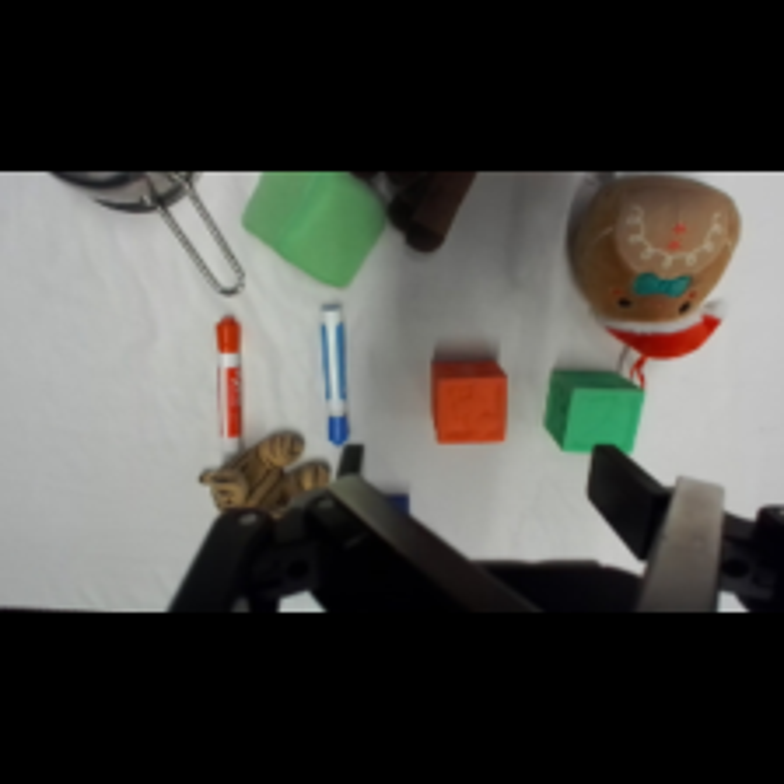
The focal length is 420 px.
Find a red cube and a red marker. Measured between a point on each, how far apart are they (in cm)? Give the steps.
Red cube: pixel (470, 397), depth ≈ 34.1 cm
Red marker: pixel (229, 376), depth ≈ 37.2 cm
Difference across the image ≈ 20.7 cm
Depth difference = 37.2 - 34.1 = 3.1 cm
Distance = √(difference across the image² + depth difference²) = √(20.7² + 3.1²) = 20.9 cm
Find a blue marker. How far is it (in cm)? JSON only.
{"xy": [334, 372], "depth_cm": 36.7}
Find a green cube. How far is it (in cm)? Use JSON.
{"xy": [593, 411], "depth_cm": 34.2}
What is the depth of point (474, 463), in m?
0.41
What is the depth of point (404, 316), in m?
0.37
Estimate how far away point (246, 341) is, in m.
0.38
